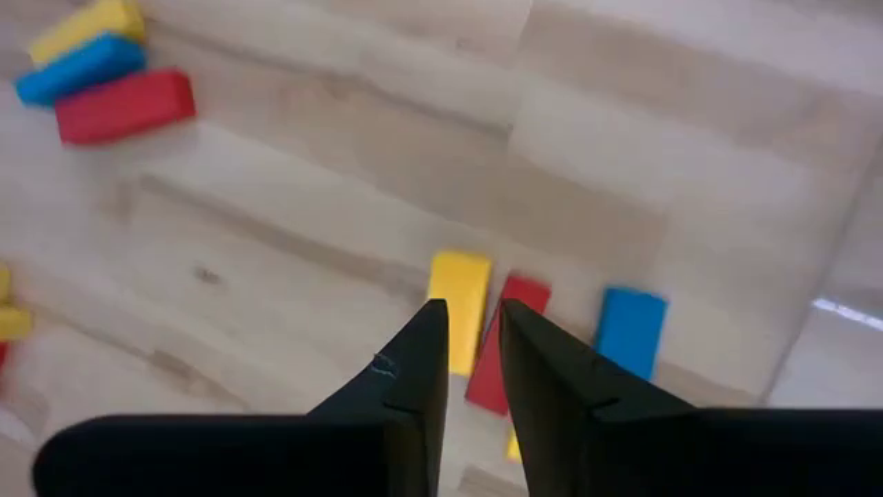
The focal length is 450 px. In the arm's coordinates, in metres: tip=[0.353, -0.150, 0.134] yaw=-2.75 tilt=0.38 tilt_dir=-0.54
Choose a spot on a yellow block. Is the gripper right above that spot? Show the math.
Yellow block: at (461, 269)
Going straight down, the gripper lands at: (520, 263)
Error right in the image ≈ -0.027 m
Error up in the image ≈ -0.001 m
Image right, in the arm's axes = (cos(yaw), sin(yaw)) = (cos(-2.75), sin(-2.75)) = (-0.924, -0.382)
Image up, in the arm's axes = (-sin(yaw), cos(yaw)) = (0.382, -0.924)
Move = error right · image right + error up · image up = -0.027 · (-0.924, -0.382) + (-0.001) · (0.382, -0.924) = (0.025, 0.011) m
New position = tip + move = (0.353, -0.150) + (0.025, 0.011) = (0.378, -0.139) m
Length of the move = √(0.025² + 0.011²) = 0.027 m
Lined up (within 0.02 m)? 0.027 ≥ 0.02, so no
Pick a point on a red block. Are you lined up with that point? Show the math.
Red block: at (124, 108)
Going straight down, the gripper lands at: (520, 263)
Error right in the image ≈ -0.243 m
Error up in the image ≈ 0.095 m
Image right, in the arm's axes = (cos(yaw), sin(yaw)) = (cos(-2.75), sin(-2.75)) = (-0.924, -0.382)
Image up, in the arm's axes = (-sin(yaw), cos(yaw)) = (0.382, -0.924)
Move = error right · image right + error up · image up = -0.243 · (-0.924, -0.382) + 0.095 · (0.382, -0.924) = (0.261, 0.005) m
New position = tip + move = (0.353, -0.150) + (0.261, 0.005) = (0.614, -0.145) m
Length of the move = √(0.261² + 0.005²) = 0.261 m
Lined up (within 0.02 m)? 0.261 ≥ 0.02, so no
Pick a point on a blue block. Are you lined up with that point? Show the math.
Blue block: at (108, 57)
Going straight down, the gripper lands at: (520, 263)
Error right in the image ≈ -0.246 m
Error up in the image ≈ 0.124 m
Image right, in the arm's axes = (cos(yaw), sin(yaw)) = (cos(-2.75), sin(-2.75)) = (-0.924, -0.382)
Image up, in the arm's axes = (-sin(yaw), cos(yaw)) = (0.382, -0.924)
Move = error right · image right + error up · image up = -0.246 · (-0.924, -0.382) + 0.124 · (0.382, -0.924) = (0.275, -0.021) m
New position = tip + move = (0.353, -0.150) + (0.275, -0.021) = (0.628, -0.171) m
Length of the move = √(0.275² + (-0.021)²) = 0.276 m
Lined up (within 0.02 m)? 0.276 ≥ 0.02, so no
